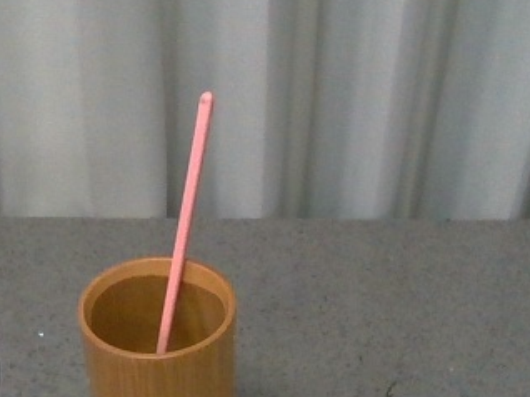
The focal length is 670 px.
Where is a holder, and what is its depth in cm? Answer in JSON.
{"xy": [157, 386], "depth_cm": 32.2}
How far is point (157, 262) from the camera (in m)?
0.381
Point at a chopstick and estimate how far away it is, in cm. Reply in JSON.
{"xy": [182, 222], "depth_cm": 36.9}
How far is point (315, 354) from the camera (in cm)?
49.4
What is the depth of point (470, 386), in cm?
46.7
